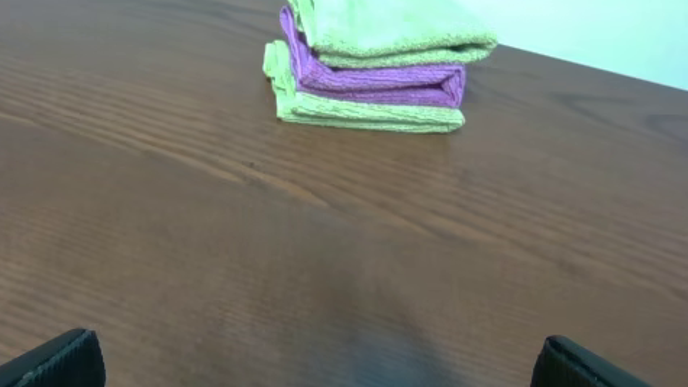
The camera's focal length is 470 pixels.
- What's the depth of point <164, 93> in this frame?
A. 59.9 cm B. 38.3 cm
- B.
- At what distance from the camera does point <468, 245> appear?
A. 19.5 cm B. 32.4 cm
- B.
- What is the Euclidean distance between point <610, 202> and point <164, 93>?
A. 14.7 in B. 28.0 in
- A.
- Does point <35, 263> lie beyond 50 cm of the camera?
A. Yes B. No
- B.
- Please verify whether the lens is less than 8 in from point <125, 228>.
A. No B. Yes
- A.
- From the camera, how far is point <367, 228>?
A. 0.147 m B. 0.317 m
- B.
